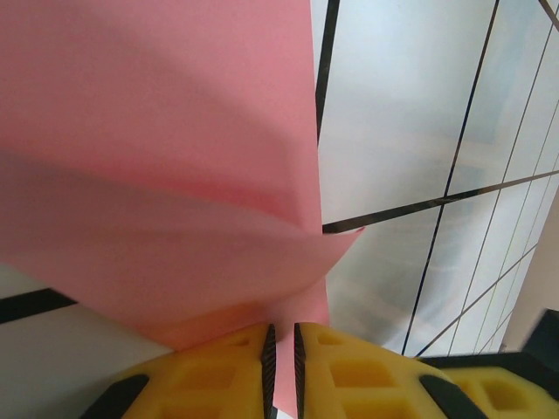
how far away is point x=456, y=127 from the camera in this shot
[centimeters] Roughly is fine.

15cm

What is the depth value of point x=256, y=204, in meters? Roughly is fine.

0.08m

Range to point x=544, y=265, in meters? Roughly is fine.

0.52m

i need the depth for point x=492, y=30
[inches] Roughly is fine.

6in

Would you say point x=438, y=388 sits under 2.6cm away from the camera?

No

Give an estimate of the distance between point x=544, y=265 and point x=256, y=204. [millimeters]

608mm

